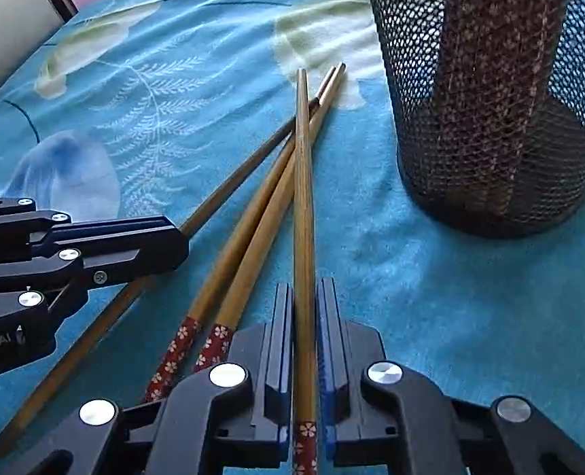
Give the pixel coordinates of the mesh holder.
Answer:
(494, 103)

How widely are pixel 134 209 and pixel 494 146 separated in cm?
16.7

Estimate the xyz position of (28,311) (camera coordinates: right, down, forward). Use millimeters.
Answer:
(-73, 22, 98)

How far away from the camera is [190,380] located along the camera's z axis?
3.21 inches

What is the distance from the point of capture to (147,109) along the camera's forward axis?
24.9 centimetres

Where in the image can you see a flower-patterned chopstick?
(303, 199)

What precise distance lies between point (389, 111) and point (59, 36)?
1.526 feet

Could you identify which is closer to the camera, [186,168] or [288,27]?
[186,168]

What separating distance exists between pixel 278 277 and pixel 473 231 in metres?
0.072

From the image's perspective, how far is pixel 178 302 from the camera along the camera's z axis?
16.2cm

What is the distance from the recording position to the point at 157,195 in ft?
0.656

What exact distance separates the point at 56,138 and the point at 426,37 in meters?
0.279

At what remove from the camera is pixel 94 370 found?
0.156m

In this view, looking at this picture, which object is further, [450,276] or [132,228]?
[132,228]

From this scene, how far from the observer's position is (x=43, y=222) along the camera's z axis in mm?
150

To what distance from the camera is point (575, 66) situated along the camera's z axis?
78 mm

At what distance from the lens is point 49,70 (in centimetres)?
36.4

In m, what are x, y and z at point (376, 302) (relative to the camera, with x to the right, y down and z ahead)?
(0.028, 0.022, 0.137)

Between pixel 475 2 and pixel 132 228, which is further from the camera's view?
pixel 132 228
